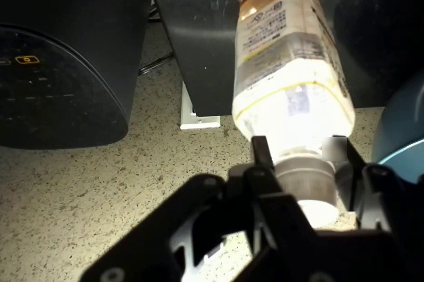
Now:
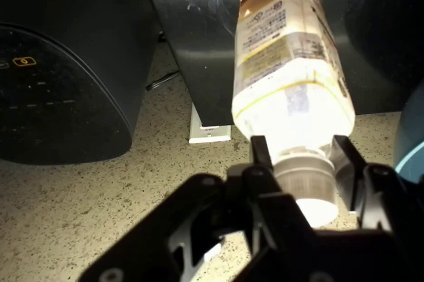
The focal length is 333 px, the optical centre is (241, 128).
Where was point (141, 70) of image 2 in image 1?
[134, 58]
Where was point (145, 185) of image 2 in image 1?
[139, 169]
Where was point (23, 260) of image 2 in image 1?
[23, 240]
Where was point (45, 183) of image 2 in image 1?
[38, 166]
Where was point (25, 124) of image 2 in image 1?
[22, 114]
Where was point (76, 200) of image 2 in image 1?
[71, 183]
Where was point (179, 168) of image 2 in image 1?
[172, 153]
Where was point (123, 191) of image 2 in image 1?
[118, 175]
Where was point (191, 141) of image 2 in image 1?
[182, 127]
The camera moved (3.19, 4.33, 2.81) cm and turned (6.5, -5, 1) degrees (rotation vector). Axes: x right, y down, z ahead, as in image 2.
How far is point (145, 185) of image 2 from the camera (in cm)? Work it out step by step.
Same point in image 1: (139, 169)
Lens distortion: small
Without the rotation = (139, 169) rotated by (-6.5, 5, -1) degrees = (169, 208)
Disparity in x = 169 − 145 = 24 px
Pixels from centre = 169 − 241 = -72 px
Depth = (focal length × move right − pixels from centre × move ahead) ÷ disparity = (333 × 3.19 − (-72) × 2.81) ÷ 24 = (1062.27 − (-202.32)) ÷ 24 = 1264.59 ÷ 24 = 52.7 cm
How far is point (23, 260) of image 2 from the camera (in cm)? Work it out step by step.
Same point in image 1: (23, 240)
Lens distortion: small
Without the rotation = (23, 240) rotated by (-6.5, 5, -1) degrees = (56, 280)
Disparity in x = 56 − 23 = 33 px
Pixels from centre = 56 − 241 = -185 px
Depth = (focal length × move right − pixels from centre × move ahead) ÷ disparity = (333 × 3.19 − (-185) × 2.81) ÷ 33 = (1062.27 − (-519.85)) ÷ 33 = 1582.12 ÷ 33 = 47.9 cm
